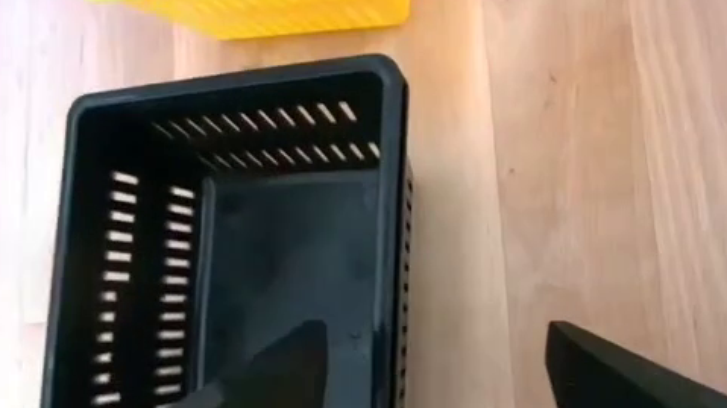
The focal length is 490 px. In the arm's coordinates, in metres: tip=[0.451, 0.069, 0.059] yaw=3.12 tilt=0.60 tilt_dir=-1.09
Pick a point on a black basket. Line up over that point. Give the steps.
Black basket: at (232, 234)
Spot straight below the gripper: (481, 348)
Gap right in the picture ≈ -0.098 m
Gap up in the picture ≈ 0.047 m
Picture right, in the arm's axes = (cos(yaw), sin(yaw)) = (cos(3.12), sin(3.12)) = (-1.000, 0.022)
Picture up, in the arm's axes = (-sin(yaw), cos(yaw)) = (-0.022, -1.000)
Move = gap right * picture right + gap up * picture up = -0.098 * (-1.000, 0.022) + 0.047 * (-0.022, -1.000) = (0.097, -0.049) m
Goal = tip + move = (0.451, 0.069) + (0.097, -0.049) = (0.548, 0.020) m
Length of the move = sqrt(0.097^2 + (-0.049)^2) = 0.109 m
Lined up to begin with (within 0.02 m)? 0.109 >= 0.02, so no
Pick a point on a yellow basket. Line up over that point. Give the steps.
Yellow basket: at (232, 11)
Spot straight below the gripper: (481, 348)
Gap right in the picture ≈ -0.081 m
Gap up in the picture ≈ 0.123 m
Picture right, in the arm's axes = (cos(yaw), sin(yaw)) = (cos(3.12), sin(3.12)) = (-1.000, 0.022)
Picture up, in the arm's axes = (-sin(yaw), cos(yaw)) = (-0.022, -1.000)
Move = gap right * picture right + gap up * picture up = -0.081 * (-1.000, 0.022) + 0.123 * (-0.022, -1.000) = (0.078, -0.125) m
Goal = tip + move = (0.451, 0.069) + (0.078, -0.125) = (0.529, -0.056) m
Length of the move = sqrt(0.078^2 + (-0.125)^2) = 0.147 m
Lined up to begin with (within 0.02 m)? 0.147 >= 0.02, so no
